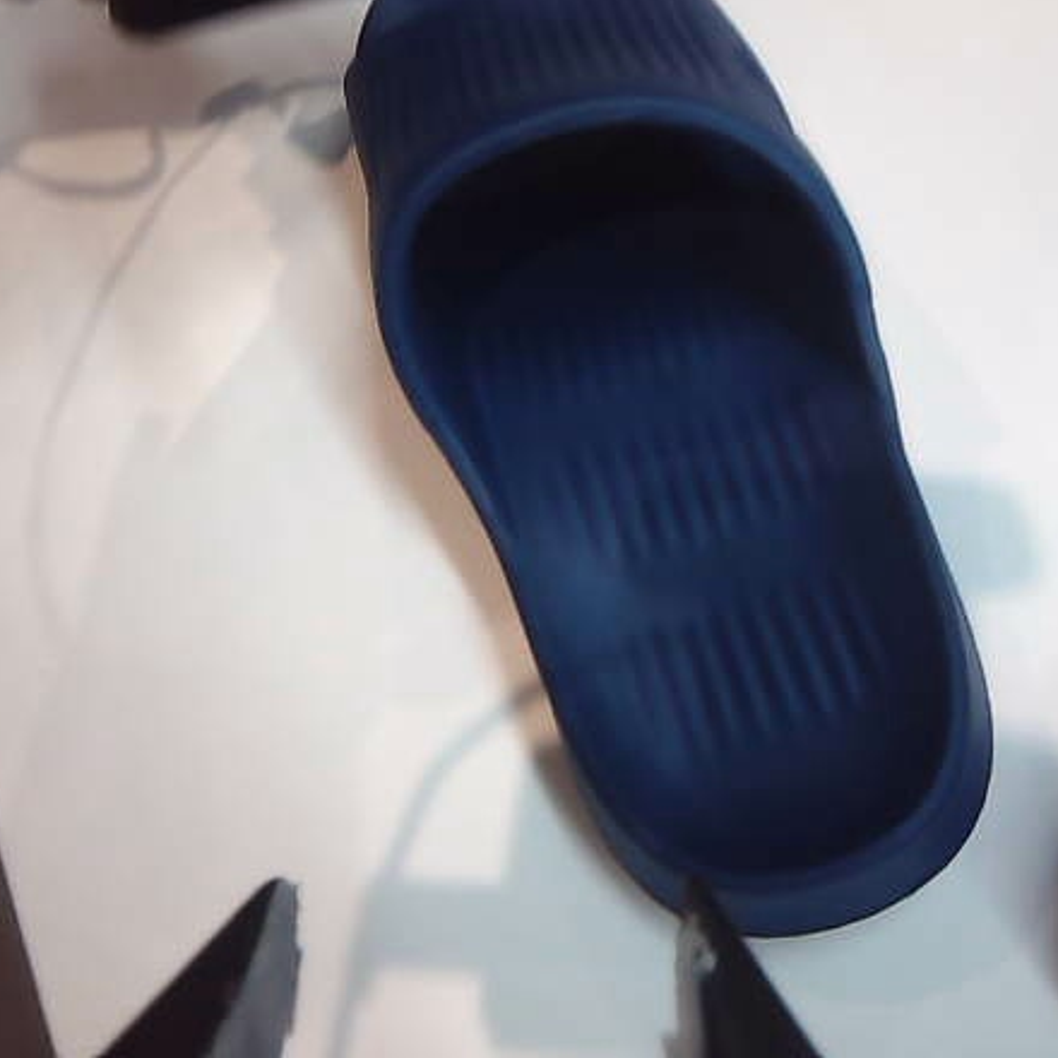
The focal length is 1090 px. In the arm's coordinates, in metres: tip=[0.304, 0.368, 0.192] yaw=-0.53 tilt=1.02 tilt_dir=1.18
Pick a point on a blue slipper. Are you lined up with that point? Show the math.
Blue slipper: pixel (628, 323)
Spot straight below the gripper: (710, 972)
Offset right in the image ≈ -0.011 m
Offset up in the image ≈ 0.137 m
Image right, in the arm's axes = (cos(yaw), sin(yaw)) = (cos(-0.53), sin(-0.53)) = (0.863, -0.506)
Image up, in the arm's axes = (-sin(yaw), cos(yaw)) = (0.506, 0.863)
Move = offset right * image right + offset up * image up = -0.011 * (0.863, -0.506) + 0.137 * (0.506, 0.863) = (0.060, 0.124) m
Target = tip + move = (0.304, 0.368) + (0.060, 0.124) = (0.364, 0.492) m
Distance to move = sqrt(0.060^2 + 0.124^2) = 0.138 m
Lined up (within 0.02 m)? 0.138 >= 0.02, so no
